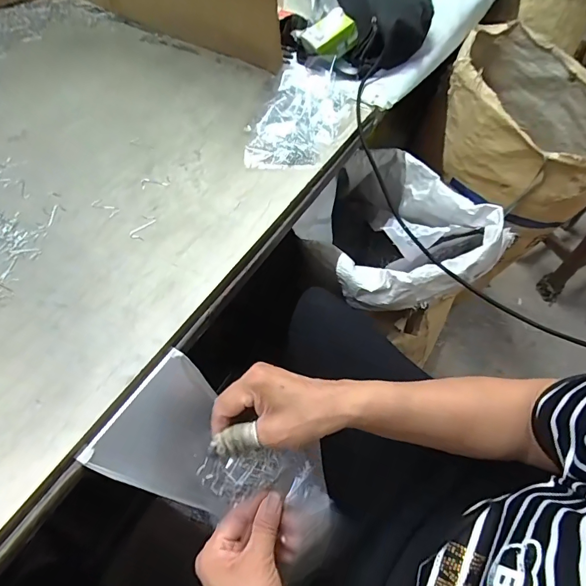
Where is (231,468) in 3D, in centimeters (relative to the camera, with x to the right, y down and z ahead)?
(-5.3, 14.9, 34.1)

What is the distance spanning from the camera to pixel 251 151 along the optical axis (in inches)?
20.38

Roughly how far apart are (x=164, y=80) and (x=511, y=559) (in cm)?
70.6

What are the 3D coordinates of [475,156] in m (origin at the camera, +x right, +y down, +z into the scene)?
(0.358, -0.269, 0.788)

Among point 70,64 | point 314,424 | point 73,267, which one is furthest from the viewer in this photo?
point 70,64

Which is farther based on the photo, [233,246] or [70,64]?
[70,64]

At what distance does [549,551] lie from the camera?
0.235m

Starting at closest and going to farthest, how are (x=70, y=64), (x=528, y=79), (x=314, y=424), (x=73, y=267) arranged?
(x=314, y=424) → (x=73, y=267) → (x=70, y=64) → (x=528, y=79)

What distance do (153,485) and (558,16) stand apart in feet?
5.515

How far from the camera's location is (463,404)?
0.362 meters

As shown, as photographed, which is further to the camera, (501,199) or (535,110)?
(535,110)

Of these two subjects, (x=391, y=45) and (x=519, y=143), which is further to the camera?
(x=519, y=143)

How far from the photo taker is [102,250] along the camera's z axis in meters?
0.436

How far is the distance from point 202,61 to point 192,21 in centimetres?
5.6

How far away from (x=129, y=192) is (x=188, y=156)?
9.5cm

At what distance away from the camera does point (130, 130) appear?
0.542 meters

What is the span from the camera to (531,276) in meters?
1.427

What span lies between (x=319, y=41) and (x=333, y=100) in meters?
0.122

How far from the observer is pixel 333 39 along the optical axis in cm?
64.1

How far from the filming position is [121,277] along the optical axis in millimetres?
415

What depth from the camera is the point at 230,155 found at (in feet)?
1.701

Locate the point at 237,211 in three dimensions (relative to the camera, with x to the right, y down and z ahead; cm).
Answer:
(-6.5, -9.6, 47.1)

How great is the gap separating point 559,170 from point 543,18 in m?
0.917
